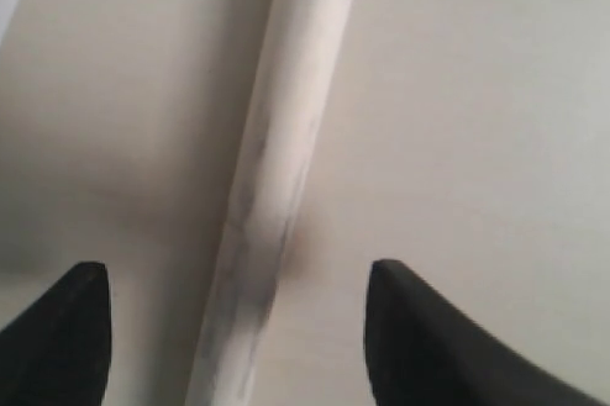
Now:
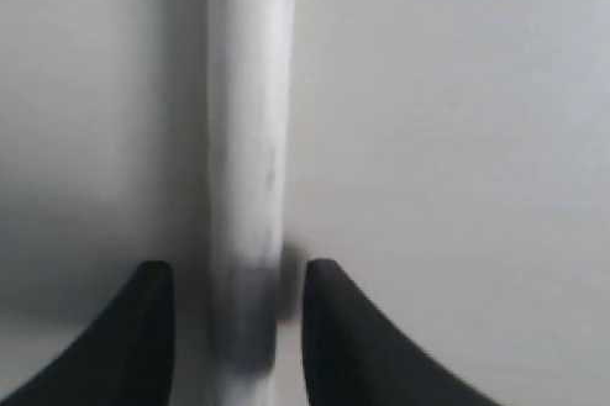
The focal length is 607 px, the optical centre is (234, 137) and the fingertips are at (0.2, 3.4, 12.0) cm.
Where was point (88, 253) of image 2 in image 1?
[117, 225]
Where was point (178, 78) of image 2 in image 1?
[225, 75]
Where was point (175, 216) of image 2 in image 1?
[199, 198]
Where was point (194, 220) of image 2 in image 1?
[213, 205]
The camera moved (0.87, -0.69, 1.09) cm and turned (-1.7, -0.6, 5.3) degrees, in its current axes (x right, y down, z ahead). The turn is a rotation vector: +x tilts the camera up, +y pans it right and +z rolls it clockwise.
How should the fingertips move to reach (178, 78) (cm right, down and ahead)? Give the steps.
Match in image 1: (225, 75)
Lens distortion: small
With the camera's turn undone = (225, 75) rotated by (1.7, 0.6, -5.3) degrees = (225, 58)
Disparity in x = 225 − 178 = 47 px
Pixels from centre = 225 − 234 = -9 px
Depth = (focal length × move right − pixels from centre × move ahead) / disparity = (607 × 0.87 − (-9) × 1.09) / 47 = (528.09 − (-9.81)) / 47 = 537.9 / 47 = 11.4 cm
Right of the camera = (x − centre x) × depth / focal length = (178 − 234) × 11.4 / 607 = -1.1 cm
Down from the camera = (y − centre y) × depth / focal length = (78 − 137) × 11.4 / 607 = -1.1 cm
Offset = (right, down, depth) − fingertips = (-1.1, -1.1, 11.4) − (0.2, 3.4, 12.0) = (-1.3, -4.5, -0.6) cm
Between the fingers? no
